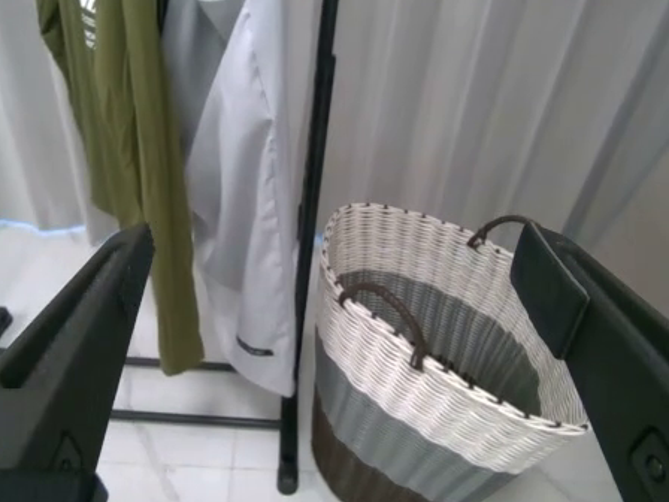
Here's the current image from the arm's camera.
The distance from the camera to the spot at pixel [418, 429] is 681 mm.
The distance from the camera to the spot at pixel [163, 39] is 519 mm.
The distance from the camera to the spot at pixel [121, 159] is 567 mm.
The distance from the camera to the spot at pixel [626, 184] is 1509 mm.
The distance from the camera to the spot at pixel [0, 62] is 1146 mm.
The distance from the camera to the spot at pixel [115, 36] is 499 mm.
